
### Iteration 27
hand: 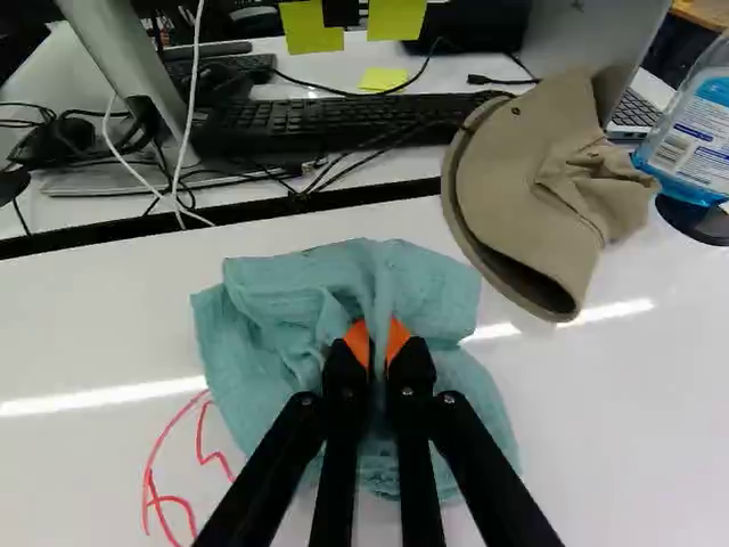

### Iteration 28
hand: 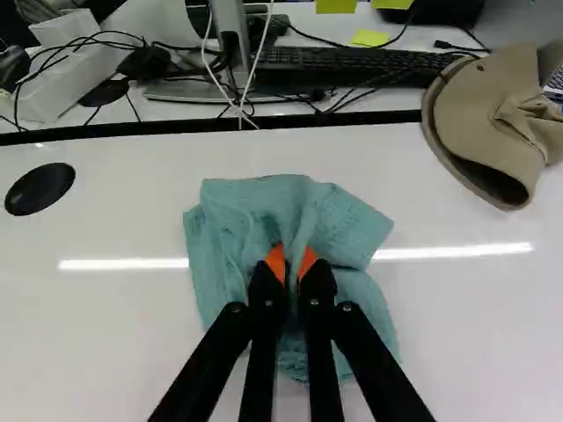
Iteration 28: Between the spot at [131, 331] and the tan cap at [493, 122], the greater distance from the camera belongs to the tan cap at [493, 122].
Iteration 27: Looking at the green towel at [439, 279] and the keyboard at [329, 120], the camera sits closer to the green towel.
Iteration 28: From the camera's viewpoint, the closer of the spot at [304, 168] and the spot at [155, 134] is the spot at [304, 168].
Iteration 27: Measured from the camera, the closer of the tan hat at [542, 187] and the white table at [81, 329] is the white table.
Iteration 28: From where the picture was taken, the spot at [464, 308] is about 192 millimetres away.
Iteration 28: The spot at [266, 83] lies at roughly 359 millimetres from the camera.
